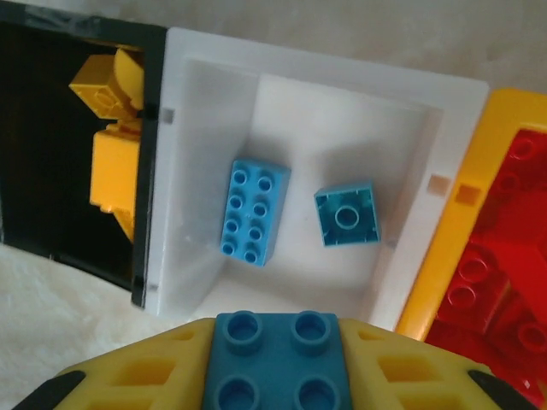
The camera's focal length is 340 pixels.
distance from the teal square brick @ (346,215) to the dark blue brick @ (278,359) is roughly 12.1 cm
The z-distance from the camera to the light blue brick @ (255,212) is 20.7 cm.
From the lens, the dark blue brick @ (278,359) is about 7.7 cm away.
